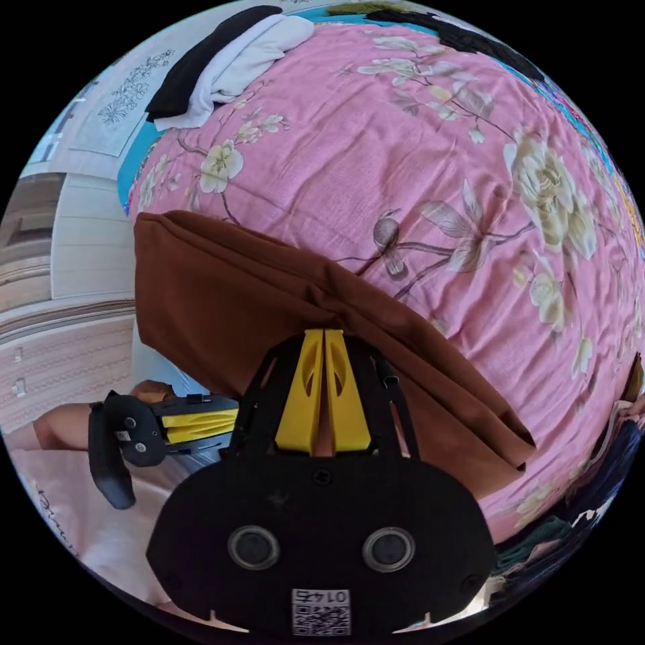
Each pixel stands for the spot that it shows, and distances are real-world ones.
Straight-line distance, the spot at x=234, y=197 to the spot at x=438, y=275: 8.1 inches.
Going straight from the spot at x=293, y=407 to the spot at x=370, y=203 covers 5.8 inches.
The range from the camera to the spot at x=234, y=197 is 6.1 inches.
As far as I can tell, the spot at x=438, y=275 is 4.7 inches from the camera.
